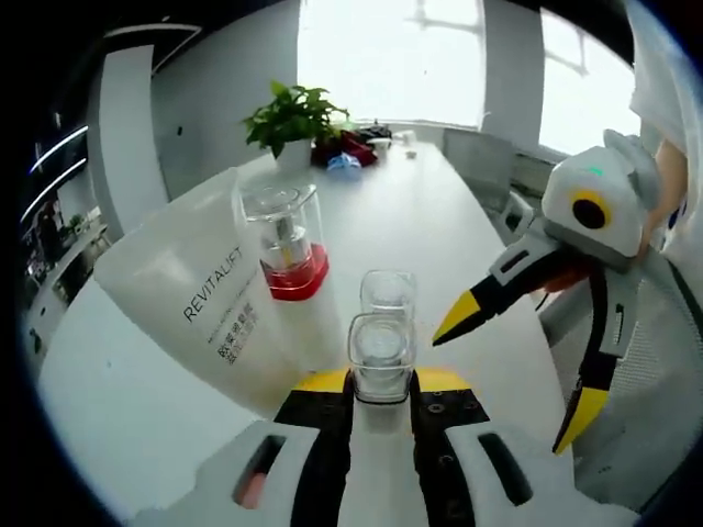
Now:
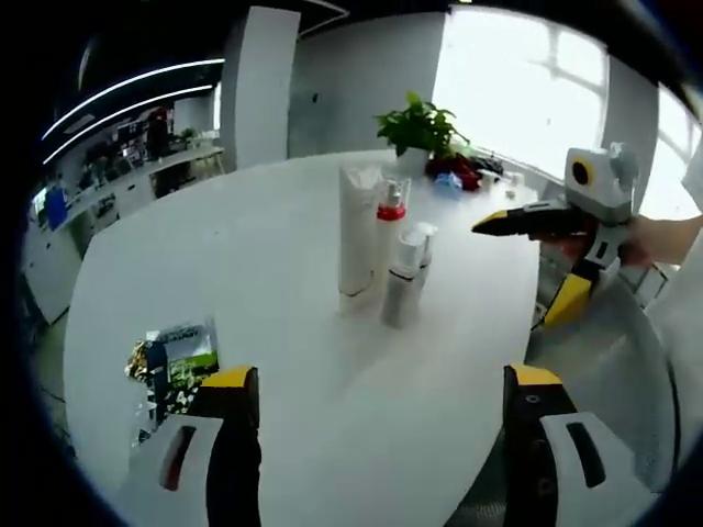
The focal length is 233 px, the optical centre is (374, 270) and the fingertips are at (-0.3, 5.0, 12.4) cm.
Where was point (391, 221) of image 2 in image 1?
[308, 298]
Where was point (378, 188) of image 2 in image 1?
[251, 232]
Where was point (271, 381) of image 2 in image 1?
out of view
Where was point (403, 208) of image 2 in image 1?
[321, 257]
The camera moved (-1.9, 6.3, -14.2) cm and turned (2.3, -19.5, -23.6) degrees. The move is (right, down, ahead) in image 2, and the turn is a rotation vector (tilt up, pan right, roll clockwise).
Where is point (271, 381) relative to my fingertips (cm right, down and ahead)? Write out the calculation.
Same point in image 1: out of view, so can't triangulate
Depth by eye ≈ 20.8 cm
Right of the camera ≈ -10.8 cm
Down from the camera ≈ 11.7 cm
From the fingertips = (right, down, depth) − fingertips = (-10.8, 11.7, 20.8) − (-0.3, 5.0, 12.4) = (-10.5, 6.7, 8.4) cm
If I closed now, would that point be between the fingertips? no
